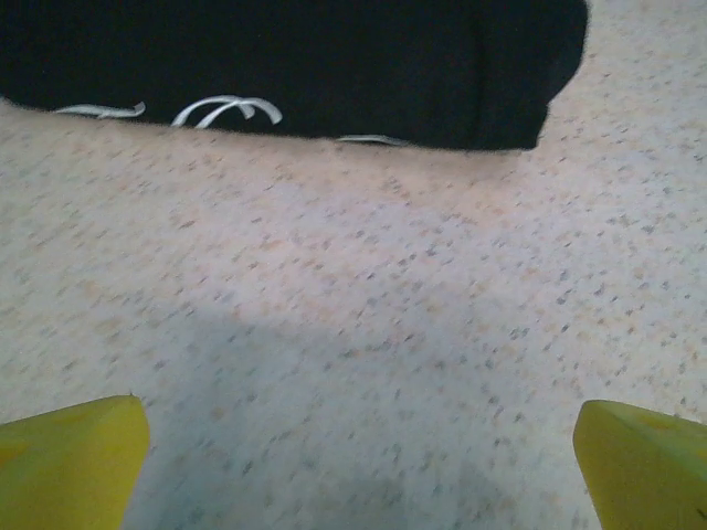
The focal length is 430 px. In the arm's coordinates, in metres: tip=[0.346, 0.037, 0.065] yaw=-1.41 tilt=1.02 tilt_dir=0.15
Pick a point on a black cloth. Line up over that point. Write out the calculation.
Black cloth: pixel (447, 74)
Spot straight below the gripper: (356, 456)
Offset right in the picture ≈ 0.036 m
Offset up in the picture ≈ 0.136 m
Picture right, in the arm's axes = (cos(yaw), sin(yaw)) = (cos(-1.41), sin(-1.41)) = (0.160, -0.987)
Picture up, in the arm's axes = (-sin(yaw), cos(yaw)) = (0.987, 0.160)
Move = offset right · picture right + offset up · picture up = 0.036 · (0.160, -0.987) + 0.136 · (0.987, 0.160) = (0.140, -0.014) m
Target = tip + move = (0.346, 0.037) + (0.140, -0.014) = (0.486, 0.023) m
Length of the move = √(0.140² + (-0.014)²) = 0.141 m
Lined up already (within 0.02 m)? 0.141 ≥ 0.02, so no
